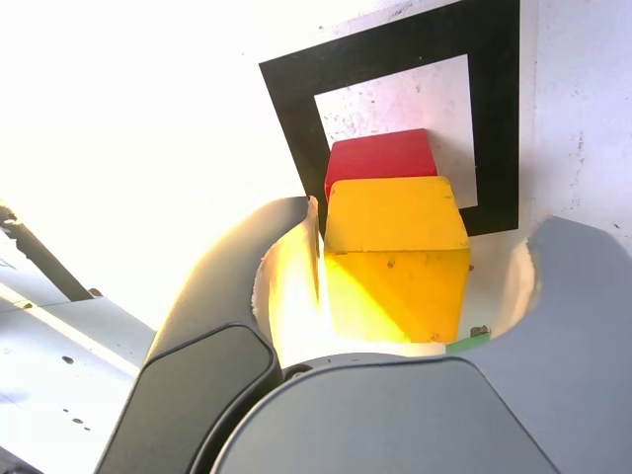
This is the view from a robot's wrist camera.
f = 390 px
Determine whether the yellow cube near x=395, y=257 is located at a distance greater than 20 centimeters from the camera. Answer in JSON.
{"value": false}
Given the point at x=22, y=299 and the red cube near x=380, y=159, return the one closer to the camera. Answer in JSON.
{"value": "red cube near x=380, y=159"}
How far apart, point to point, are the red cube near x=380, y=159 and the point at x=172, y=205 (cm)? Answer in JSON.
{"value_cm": 11.7}
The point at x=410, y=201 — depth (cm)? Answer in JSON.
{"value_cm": 12.2}
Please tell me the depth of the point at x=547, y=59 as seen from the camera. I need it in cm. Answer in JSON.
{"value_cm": 14.2}
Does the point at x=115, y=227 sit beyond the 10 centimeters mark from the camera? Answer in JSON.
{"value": true}
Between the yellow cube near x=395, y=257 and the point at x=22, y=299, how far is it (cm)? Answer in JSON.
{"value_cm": 28.7}
